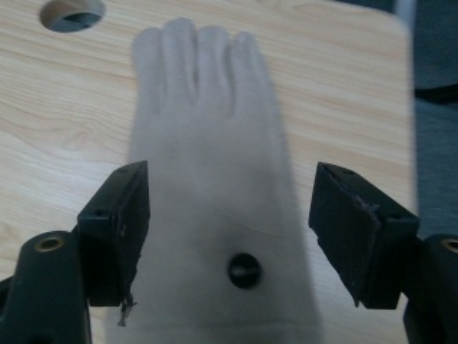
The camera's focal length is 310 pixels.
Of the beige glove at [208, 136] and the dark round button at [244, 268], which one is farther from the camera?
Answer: the beige glove
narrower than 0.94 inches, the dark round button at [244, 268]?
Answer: yes
